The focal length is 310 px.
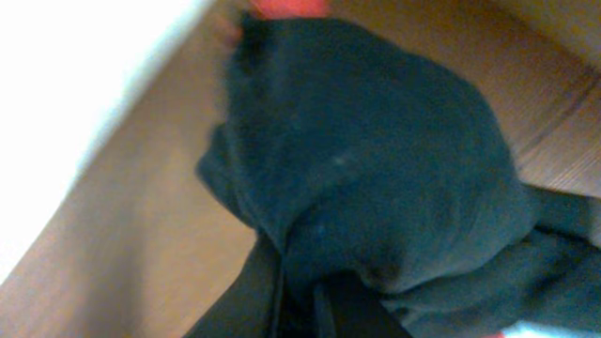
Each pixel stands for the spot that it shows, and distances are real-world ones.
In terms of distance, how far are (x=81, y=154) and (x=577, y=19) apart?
57.4cm

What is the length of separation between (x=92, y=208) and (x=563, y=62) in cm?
55.4

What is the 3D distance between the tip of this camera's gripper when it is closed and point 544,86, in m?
0.283

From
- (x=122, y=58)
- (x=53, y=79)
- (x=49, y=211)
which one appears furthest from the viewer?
(x=49, y=211)

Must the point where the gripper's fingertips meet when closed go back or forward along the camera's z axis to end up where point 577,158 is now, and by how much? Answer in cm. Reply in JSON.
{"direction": "forward", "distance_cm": 15.2}

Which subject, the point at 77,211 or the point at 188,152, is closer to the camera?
the point at 188,152

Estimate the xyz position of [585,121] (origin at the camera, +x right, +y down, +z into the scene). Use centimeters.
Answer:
(23.5, -3.8, 24.6)

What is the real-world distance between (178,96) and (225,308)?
0.370 metres

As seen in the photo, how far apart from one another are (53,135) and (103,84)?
9.3cm

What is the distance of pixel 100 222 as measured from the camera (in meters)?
0.416

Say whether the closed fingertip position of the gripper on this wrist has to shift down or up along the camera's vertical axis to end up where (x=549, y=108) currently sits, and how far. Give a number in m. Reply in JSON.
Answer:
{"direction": "up", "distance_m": 0.085}

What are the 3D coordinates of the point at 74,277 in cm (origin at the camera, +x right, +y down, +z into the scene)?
(-31.8, 15.6, 43.0)

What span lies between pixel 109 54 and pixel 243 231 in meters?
0.276

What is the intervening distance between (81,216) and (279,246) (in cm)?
46.3

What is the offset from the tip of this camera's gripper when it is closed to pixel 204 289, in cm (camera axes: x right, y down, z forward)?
(-11.2, 11.2, 26.9)

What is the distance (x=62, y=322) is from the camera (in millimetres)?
436

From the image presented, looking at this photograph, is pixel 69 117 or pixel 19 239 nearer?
pixel 69 117

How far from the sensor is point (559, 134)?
25.1 centimetres

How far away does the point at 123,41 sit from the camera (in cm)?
37.9

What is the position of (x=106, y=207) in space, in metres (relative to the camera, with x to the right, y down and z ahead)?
(-0.261, 0.055, 0.413)

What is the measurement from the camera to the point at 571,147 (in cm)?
24.8

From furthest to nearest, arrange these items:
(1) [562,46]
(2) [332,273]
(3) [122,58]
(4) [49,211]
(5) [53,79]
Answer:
(4) [49,211], (3) [122,58], (5) [53,79], (1) [562,46], (2) [332,273]

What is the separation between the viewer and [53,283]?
443 millimetres

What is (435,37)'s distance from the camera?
0.940 ft

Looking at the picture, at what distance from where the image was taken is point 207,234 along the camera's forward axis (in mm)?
364

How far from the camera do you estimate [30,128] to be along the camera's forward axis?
0.366 m
